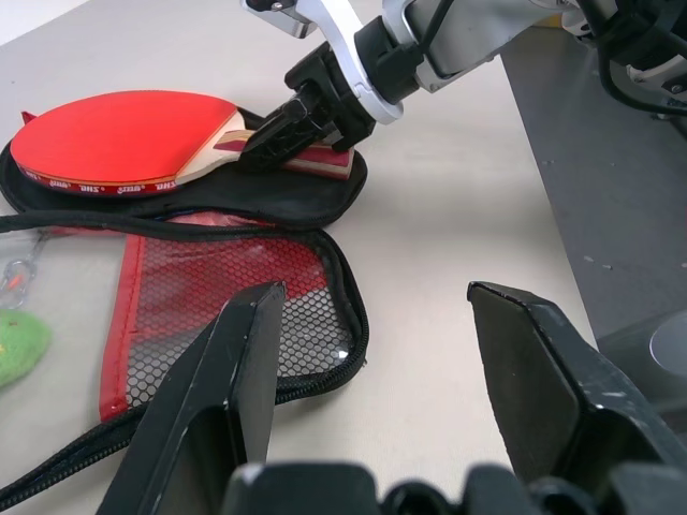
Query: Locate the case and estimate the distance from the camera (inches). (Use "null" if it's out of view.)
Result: [201, 284], 9 in
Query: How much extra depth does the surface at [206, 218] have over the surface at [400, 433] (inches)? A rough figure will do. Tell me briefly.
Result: The surface at [206, 218] sits 3 in further back.
